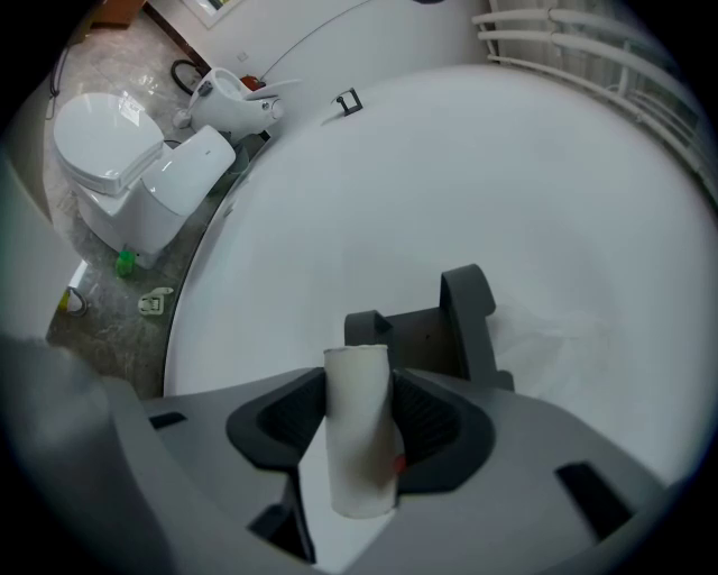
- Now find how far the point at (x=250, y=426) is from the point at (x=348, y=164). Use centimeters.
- The Euclidean distance from the point at (x=348, y=164) to the point at (x=250, y=426) measures 45.5 cm.
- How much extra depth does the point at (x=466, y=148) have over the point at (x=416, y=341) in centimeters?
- The offset in depth of the point at (x=466, y=148) relative to the point at (x=416, y=341) is 7.2 cm.
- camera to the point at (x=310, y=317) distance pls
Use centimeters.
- In this image, the depth of the point at (x=310, y=317) is roughly 22.4 cm.
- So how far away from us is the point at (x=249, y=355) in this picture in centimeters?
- Along the camera's viewing axis, the point at (x=249, y=355) is 24.6 cm out.
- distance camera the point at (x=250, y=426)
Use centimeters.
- From the lens, the point at (x=250, y=426) is about 3.5 cm away.
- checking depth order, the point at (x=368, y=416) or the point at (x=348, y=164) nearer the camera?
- Of the point at (x=368, y=416) and the point at (x=348, y=164), the lower depth value goes to the point at (x=368, y=416).
